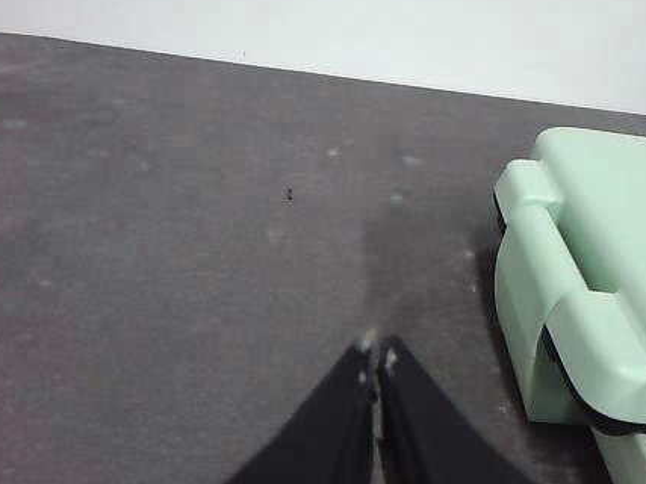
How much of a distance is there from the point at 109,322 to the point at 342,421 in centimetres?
26.9

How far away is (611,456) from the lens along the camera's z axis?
255mm

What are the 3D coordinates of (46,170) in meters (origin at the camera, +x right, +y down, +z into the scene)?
(-0.178, -0.047, 0.459)

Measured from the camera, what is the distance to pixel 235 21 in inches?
26.72

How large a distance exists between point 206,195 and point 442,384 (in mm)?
210

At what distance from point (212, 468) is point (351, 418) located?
198 millimetres

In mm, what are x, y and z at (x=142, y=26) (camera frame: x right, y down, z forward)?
(-177, -213, 683)

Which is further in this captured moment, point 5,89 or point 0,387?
point 5,89

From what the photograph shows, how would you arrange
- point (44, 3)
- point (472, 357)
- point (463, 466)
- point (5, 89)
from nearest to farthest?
1. point (463, 466)
2. point (472, 357)
3. point (5, 89)
4. point (44, 3)

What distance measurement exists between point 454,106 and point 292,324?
15.15 inches

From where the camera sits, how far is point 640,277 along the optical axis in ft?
0.864

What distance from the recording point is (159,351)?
326mm

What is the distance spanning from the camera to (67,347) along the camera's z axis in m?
0.322

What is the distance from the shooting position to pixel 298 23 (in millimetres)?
677

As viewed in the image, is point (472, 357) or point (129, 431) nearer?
point (129, 431)

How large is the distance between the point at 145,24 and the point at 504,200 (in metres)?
0.465

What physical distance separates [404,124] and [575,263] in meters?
0.328

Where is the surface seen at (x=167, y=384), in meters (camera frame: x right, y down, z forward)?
(-0.067, 0.061, 0.308)

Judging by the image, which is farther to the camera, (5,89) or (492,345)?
(5,89)

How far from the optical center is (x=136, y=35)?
68.8 cm

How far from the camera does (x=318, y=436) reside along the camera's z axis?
8.8 cm

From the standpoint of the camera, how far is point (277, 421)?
298 millimetres

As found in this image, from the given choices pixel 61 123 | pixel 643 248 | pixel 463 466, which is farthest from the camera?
pixel 61 123
